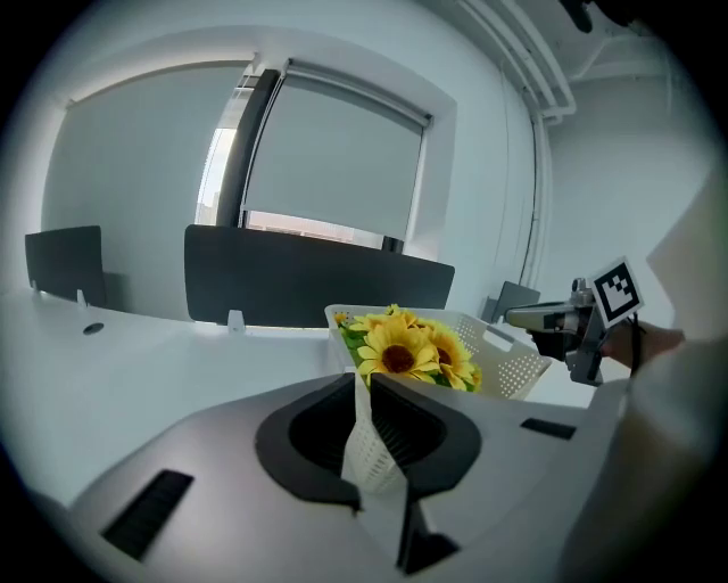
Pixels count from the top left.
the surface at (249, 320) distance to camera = 378 mm.
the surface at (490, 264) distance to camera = 821 mm.
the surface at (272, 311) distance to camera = 392 mm.
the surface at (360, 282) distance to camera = 449 mm.
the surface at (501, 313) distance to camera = 803 mm.
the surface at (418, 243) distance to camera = 729 mm.
